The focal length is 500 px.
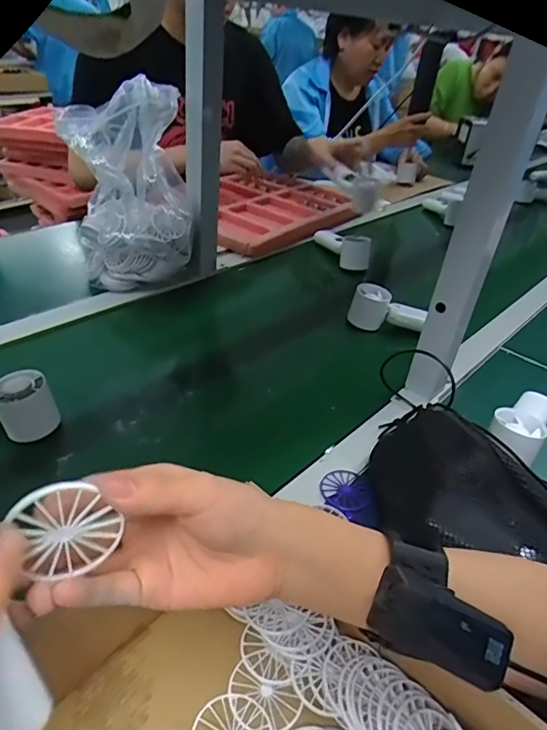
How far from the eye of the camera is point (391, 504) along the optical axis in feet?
1.466

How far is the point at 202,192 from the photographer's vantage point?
0.765 meters

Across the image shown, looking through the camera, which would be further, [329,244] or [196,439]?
[196,439]

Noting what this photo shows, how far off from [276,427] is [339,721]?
0.830m

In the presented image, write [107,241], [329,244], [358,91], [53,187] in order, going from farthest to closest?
[53,187] → [358,91] → [329,244] → [107,241]

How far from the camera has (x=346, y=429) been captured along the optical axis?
3.585ft

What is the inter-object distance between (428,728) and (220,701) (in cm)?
13.3

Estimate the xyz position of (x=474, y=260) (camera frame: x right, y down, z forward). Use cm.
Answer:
(23.4, -12.2, 58.2)

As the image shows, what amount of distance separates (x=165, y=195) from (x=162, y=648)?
60.4cm

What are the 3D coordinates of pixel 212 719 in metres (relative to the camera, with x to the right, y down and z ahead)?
(-0.039, 0.228, 0.321)

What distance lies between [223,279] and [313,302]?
0.773 feet

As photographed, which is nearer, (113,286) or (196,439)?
(113,286)

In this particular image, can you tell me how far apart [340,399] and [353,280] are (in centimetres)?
25.9

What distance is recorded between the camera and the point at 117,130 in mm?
722

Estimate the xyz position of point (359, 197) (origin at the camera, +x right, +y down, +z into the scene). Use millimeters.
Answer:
(182, -356, 1061)

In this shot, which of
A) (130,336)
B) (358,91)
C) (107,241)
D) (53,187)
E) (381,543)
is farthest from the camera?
(53,187)

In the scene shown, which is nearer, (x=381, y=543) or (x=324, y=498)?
(x=381, y=543)

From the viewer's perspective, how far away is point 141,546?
26.9 cm

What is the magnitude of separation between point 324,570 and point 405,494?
0.613ft

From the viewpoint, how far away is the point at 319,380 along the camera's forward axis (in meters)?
1.070

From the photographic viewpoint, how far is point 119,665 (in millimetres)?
345

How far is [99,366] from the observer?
0.871m

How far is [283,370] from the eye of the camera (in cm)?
109.4
